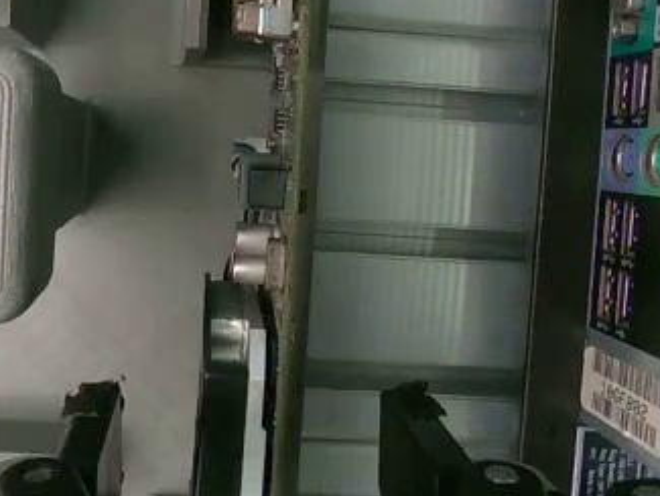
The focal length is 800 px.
Of pixel x=305, y=141 and pixel x=183, y=381, the camera is closer to pixel x=305, y=141.
Relative to the camera, pixel x=464, y=232 sits at a depth of 240 mm.
The depth of pixel x=106, y=273 minus the depth of pixel x=307, y=45 comes out to 77 mm.
Measured from the camera, pixel x=630, y=269 is 211 mm away.
